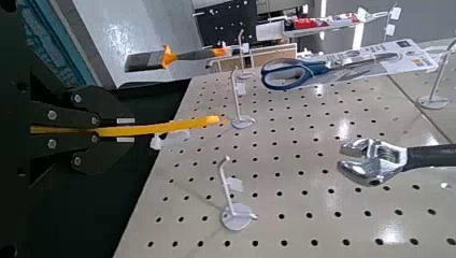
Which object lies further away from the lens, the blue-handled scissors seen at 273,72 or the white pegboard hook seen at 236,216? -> The blue-handled scissors
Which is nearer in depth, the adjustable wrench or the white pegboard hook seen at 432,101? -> The adjustable wrench
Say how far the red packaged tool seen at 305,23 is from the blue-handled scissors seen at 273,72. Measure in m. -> 0.183 m
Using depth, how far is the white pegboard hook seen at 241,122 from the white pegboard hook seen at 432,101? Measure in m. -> 0.290 m
